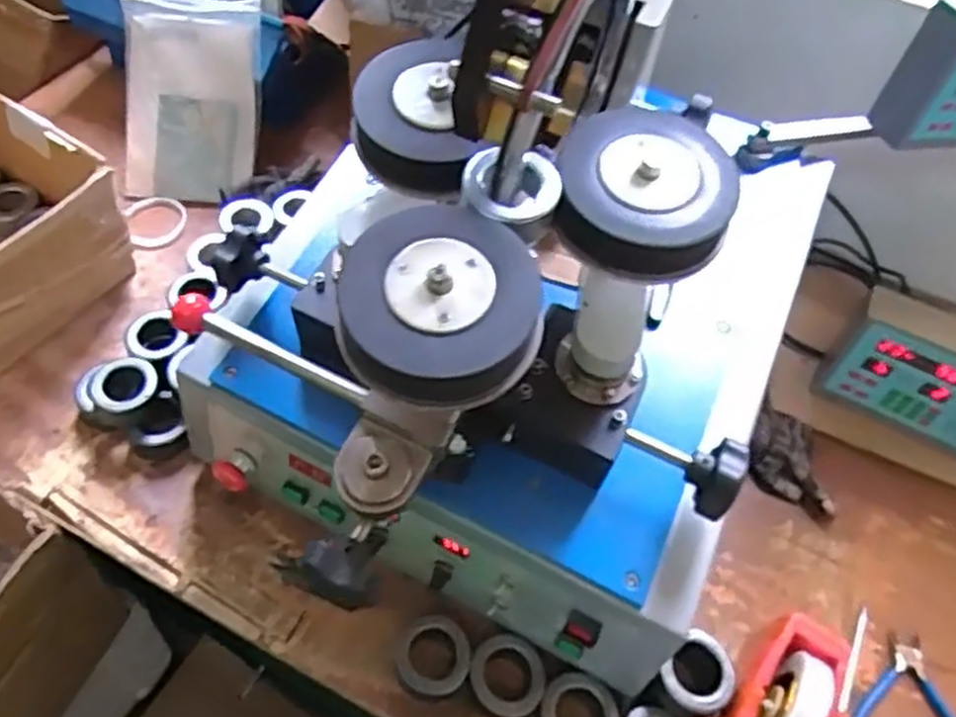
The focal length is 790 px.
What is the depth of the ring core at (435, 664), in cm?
74.2
